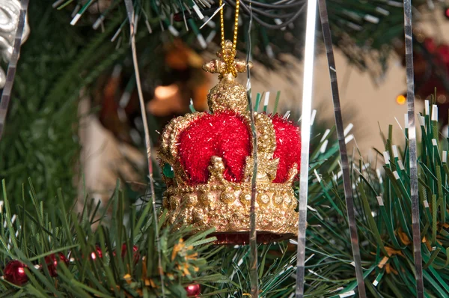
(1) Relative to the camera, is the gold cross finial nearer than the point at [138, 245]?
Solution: no
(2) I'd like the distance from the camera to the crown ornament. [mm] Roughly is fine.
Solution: 374 mm, roughly.
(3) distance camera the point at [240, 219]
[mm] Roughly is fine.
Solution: It's roughly 375 mm from the lens.
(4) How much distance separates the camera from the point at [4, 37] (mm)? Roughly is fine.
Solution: 390 mm.
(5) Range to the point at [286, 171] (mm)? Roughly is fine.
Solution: Maybe 393 mm.
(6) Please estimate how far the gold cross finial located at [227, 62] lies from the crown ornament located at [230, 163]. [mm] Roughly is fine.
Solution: Best guess: 45 mm.
